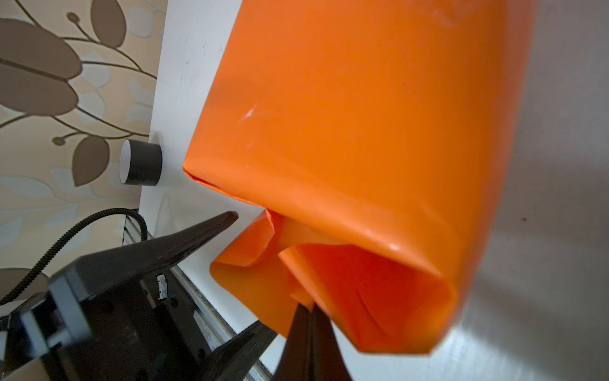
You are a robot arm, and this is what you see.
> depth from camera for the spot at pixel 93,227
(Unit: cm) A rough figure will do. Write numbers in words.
fifty-three centimetres
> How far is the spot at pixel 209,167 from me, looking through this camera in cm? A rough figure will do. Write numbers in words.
twelve centimetres
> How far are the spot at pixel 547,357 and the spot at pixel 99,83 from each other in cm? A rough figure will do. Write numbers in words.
seventy-five centimetres
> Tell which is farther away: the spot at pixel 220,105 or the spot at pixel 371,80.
the spot at pixel 220,105
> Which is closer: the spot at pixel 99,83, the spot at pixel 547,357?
the spot at pixel 547,357
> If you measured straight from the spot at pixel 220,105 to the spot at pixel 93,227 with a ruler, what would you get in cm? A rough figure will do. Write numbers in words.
sixty-five centimetres
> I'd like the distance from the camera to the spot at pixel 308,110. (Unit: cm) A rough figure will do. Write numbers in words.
nine centimetres
